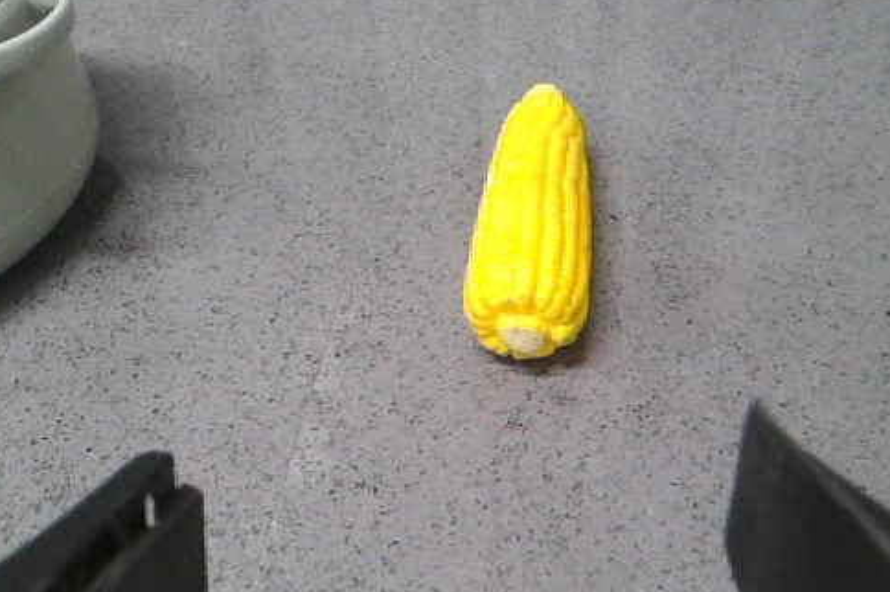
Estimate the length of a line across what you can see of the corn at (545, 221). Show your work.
Real size ≈ 4.9 cm
Edges: (476, 218), (590, 224)
Size in pixels = √((590 − 476)² + (224 − 218)²) = 114 px
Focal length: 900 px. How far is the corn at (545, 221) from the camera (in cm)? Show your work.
Depth = focal length × real size / size in pixels = 900 × 4.9 / 114 = 38.7 cm
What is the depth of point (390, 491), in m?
0.336
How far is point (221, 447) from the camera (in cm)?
35.5
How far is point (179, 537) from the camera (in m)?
0.107
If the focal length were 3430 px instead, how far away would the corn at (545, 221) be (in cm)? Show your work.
Depth = focal length × real size / size in pixels = 3430 × 4.9 / 114 = 147.4 cm
